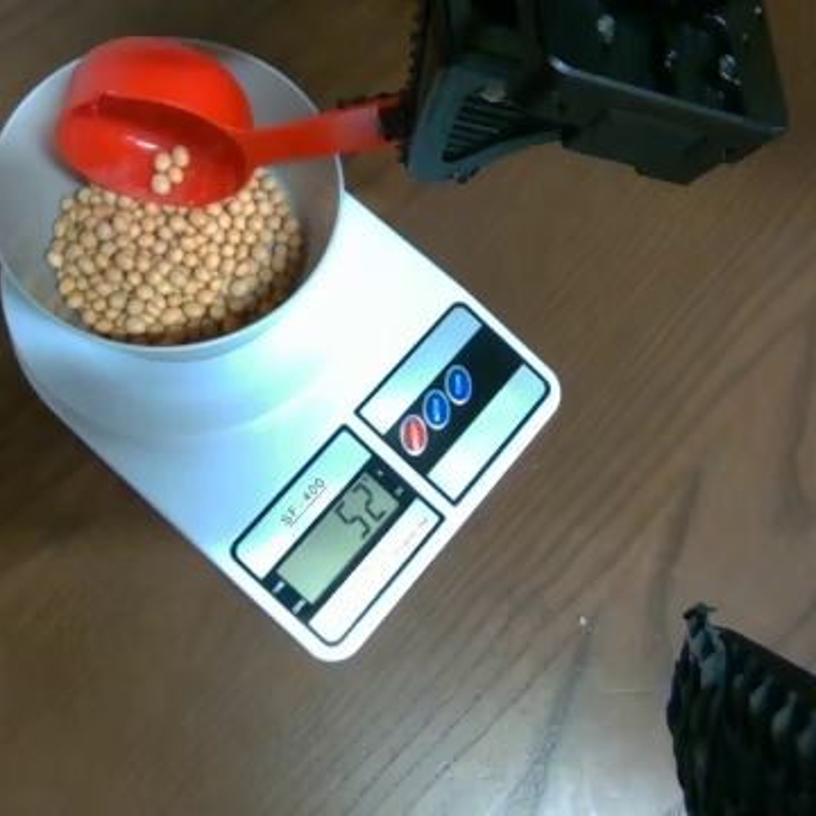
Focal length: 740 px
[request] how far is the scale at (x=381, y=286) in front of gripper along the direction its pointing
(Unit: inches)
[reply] About 9.1 inches.
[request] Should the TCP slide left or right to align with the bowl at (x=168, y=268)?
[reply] Left, that's it.
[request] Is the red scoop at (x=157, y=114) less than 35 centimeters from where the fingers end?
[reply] Yes.
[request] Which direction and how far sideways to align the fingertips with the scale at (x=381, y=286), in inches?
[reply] Roughly 0.8 inches right.
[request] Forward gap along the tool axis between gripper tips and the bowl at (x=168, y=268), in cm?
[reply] About 19.9 centimeters along the axis.
